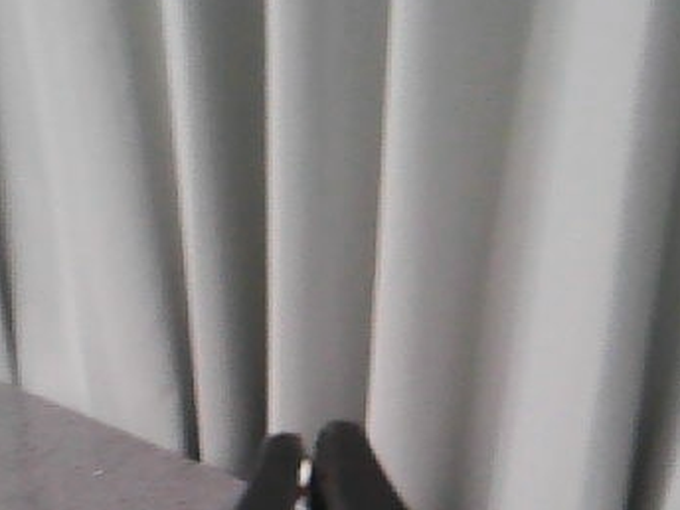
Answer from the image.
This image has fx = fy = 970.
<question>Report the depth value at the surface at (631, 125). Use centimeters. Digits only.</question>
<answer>52.7</answer>
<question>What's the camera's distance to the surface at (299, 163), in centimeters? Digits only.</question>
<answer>66.8</answer>
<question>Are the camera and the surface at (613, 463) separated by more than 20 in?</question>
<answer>yep</answer>
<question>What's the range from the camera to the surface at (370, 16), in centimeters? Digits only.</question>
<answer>63.0</answer>
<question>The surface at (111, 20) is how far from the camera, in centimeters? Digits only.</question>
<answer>70.0</answer>
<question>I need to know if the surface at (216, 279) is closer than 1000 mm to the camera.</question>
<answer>yep</answer>
